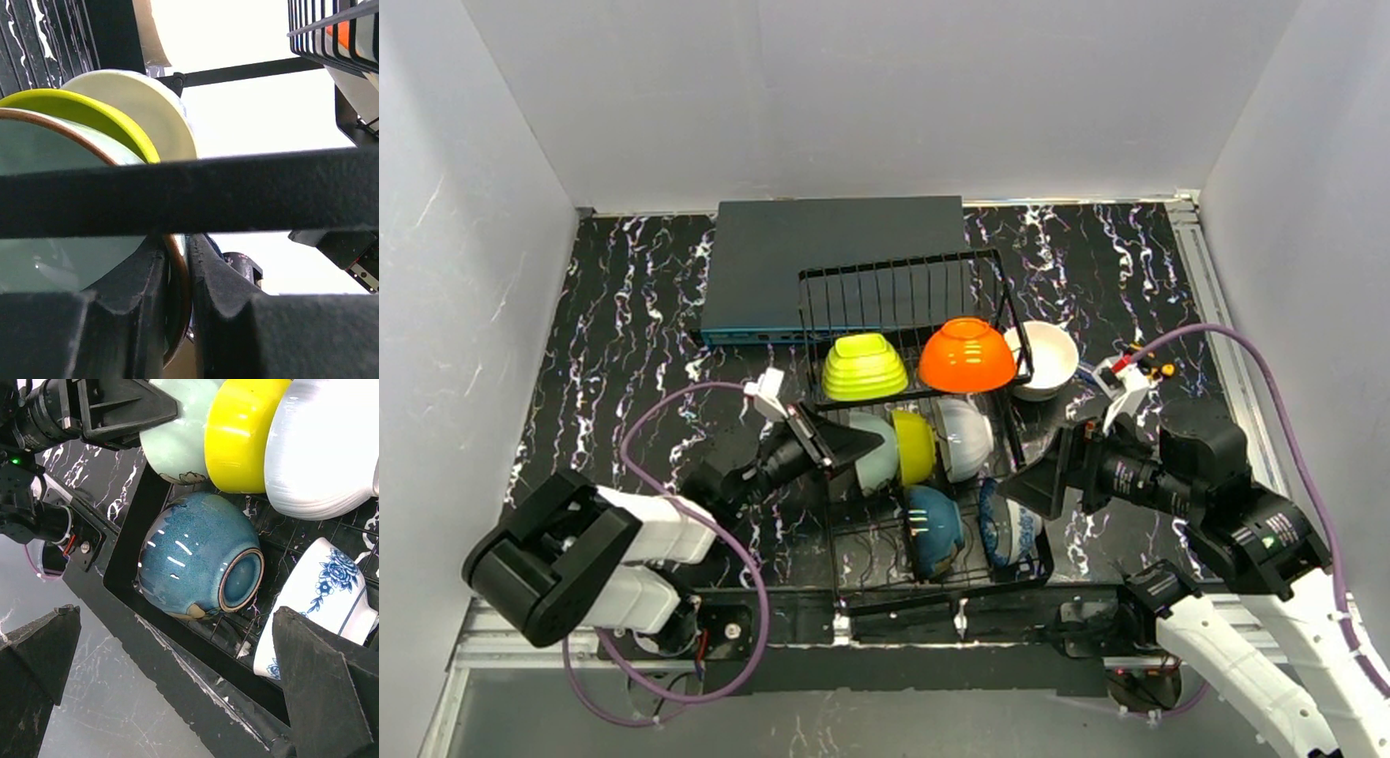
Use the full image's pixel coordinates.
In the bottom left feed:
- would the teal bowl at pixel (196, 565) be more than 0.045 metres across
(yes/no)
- Yes.
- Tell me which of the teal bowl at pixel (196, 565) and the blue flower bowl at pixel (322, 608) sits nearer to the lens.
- The blue flower bowl, by the look of it.
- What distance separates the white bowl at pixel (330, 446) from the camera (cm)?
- It's about 21.9 centimetres away.
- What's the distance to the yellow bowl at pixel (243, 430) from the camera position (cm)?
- 26.6 centimetres, roughly.
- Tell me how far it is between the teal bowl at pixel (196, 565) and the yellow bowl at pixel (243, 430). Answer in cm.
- About 11.1 centimetres.
